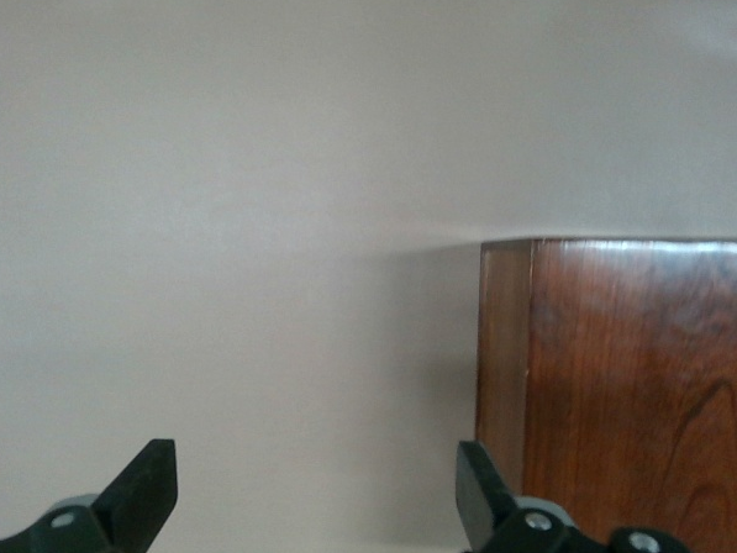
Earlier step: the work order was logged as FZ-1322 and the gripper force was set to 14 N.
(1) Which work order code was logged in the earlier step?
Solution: The work order was logged as FZ-1322.
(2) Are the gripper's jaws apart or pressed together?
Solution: Apart, in an open position
(3) sideways move needed to align with the box seen at column 620, row 391?
Solution: 0.238 m right
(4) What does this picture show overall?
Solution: A glossy reddish-brown wooden box-like object stands in front of a plain pale wall, with two black gripper fingers at the bottom of the view.
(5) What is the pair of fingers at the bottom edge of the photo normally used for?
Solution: They are used for grasping and holding objects.
